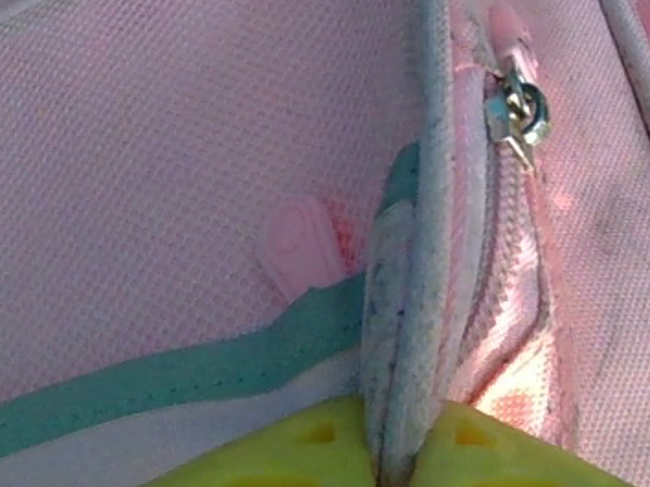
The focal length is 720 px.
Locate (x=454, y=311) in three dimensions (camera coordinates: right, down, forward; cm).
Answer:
(1.5, 0.8, 8.1)

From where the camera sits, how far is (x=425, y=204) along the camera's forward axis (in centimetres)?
8.1

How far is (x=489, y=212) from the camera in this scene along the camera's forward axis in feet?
0.30

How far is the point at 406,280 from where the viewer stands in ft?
0.26

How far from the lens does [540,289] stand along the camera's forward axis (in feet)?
0.31

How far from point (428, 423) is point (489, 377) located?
0.044ft

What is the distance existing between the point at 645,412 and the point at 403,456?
5.1cm

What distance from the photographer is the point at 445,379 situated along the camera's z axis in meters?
0.08

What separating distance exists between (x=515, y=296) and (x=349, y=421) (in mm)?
26

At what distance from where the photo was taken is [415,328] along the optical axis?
0.254ft

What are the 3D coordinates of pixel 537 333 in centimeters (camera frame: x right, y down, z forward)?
(2.8, 1.2, 9.3)

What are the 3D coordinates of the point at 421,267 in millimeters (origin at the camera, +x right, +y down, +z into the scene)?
(11, 3, 78)

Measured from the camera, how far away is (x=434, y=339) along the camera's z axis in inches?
3.08

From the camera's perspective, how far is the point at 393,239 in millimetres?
84

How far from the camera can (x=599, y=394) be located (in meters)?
0.11
